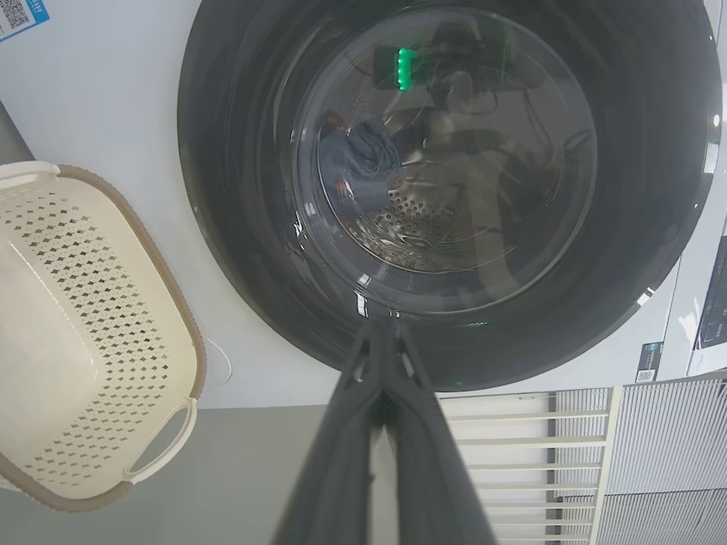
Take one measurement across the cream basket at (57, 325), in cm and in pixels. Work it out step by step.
Actual span ~ 29.4 cm
Endpoints: (57, 165), (57, 509)
Span in the image = 509 - 165 = 344 px
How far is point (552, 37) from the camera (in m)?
0.296
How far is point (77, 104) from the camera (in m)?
0.359
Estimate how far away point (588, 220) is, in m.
0.360
